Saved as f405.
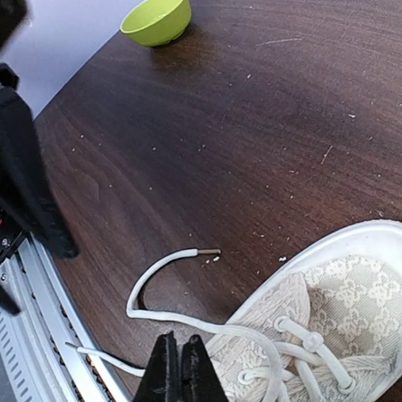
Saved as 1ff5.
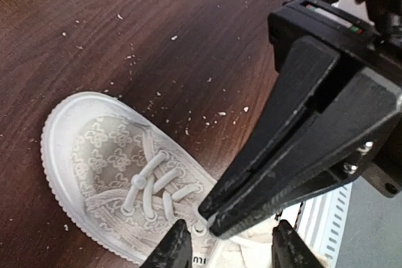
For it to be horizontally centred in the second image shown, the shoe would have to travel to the right.
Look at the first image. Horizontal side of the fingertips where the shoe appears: right
